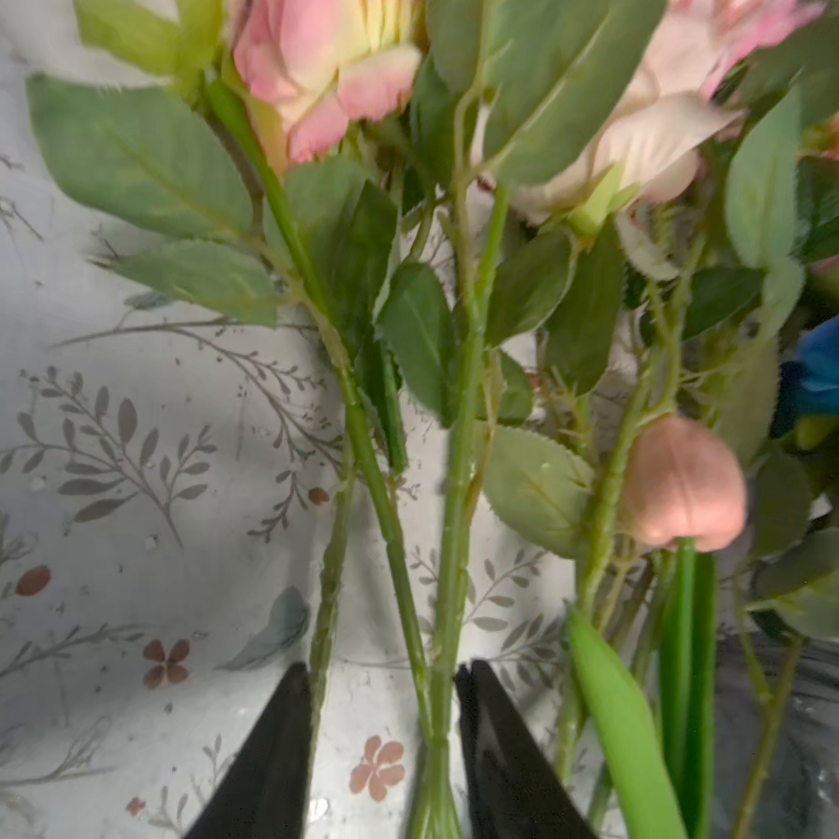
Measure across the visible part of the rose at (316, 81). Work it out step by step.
True size: about 4.4 cm
Edge pixels: (245, 81), (412, 81)
Size in the image = 412 - 245 = 167 px
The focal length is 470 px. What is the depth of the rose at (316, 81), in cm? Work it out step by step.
Distance from the camera = focal length * true size / size in the image = 470 * 4.4 / 167 = 12.4 cm
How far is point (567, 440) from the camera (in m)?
0.168
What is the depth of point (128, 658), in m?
0.123
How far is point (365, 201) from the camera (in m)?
0.135
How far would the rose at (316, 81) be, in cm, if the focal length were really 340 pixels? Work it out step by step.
Distance from the camera = focal length * true size / size in the image = 340 * 4.4 / 167 = 9.0 cm
